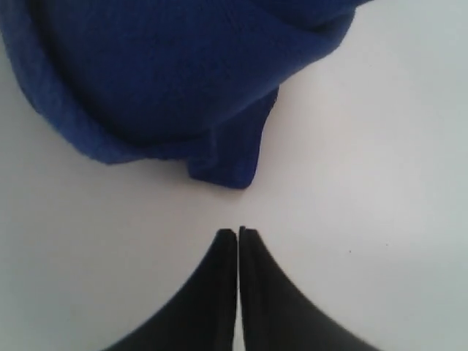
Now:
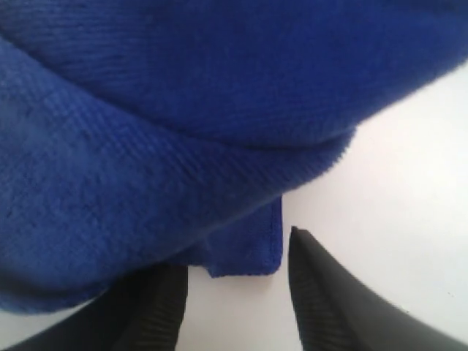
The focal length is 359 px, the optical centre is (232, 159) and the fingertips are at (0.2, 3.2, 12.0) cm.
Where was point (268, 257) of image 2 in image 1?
[241, 174]
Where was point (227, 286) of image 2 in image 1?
[201, 191]
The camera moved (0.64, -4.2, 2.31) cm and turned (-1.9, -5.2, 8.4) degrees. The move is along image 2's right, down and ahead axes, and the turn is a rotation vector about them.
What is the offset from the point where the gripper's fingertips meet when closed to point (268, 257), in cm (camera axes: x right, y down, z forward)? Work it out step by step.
Match in image 1: (241, 174)
Lens distortion: small
Corrected for the turn = (241, 174) rotated by (1.9, 5.2, -8.4) degrees = (275, 158)
Disparity in y = 158 − 257 = -99 px
Pixels from centre = 158 − 159 = -1 px
Depth = (focal length × move down − pixels from centre × move ahead) ÷ disparity = (359 × (-4.2) − (-1) × 2.31) ÷ (-99) = (-1507.8 − (-2.31)) ÷ (-99) = -1505.49 ÷ (-99) = 15.2 cm
Right of the camera = (x − centre x) × depth ÷ focal length = (268 − 232) × 15.2 ÷ 359 = 1.5 cm
Down from the camera = (y − centre y) × depth ÷ focal length = (257 − 159) × 15.2 ÷ 359 = 4.1 cm
Offset = (right, down, depth) − fingertips = (1.5, 4.1, 15.2) − (0.2, 3.2, 12.0) = (1.3, 0.9, 3.2) cm
Between the fingers? no
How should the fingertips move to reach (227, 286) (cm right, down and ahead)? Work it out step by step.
Match in image 1: (201, 191)
Lens distortion: small
Corrected for the turn = (201, 191) rotated by (1.9, 5.2, -8.4) degrees = (238, 181)
Disparity in y = 181 − 286 = -105 px
Pixels from centre = 181 − 159 = 22 px
Depth = (focal length × move down − pixels from centre × move ahead) ÷ disparity = (359 × (-4.2) − 22 × 2.31) ÷ (-105) = (-1507.8 − 50.82) ÷ (-105) = -1558.62 ÷ (-105) = 14.8 cm
Right of the camera = (x − centre x) × depth ÷ focal length = (227 − 232) × 14.8 ÷ 359 = -0.2 cm
Down from the camera = (y − centre y) × depth ÷ focal length = (286 − 159) × 14.8 ÷ 359 = 5.2 cm
Offset = (right, down, depth) − fingertips = (-0.2, 5.2, 14.8) − (0.2, 3.2, 12.0) = (-0.4, 2.0, 2.8) cm
Between the fingers? no
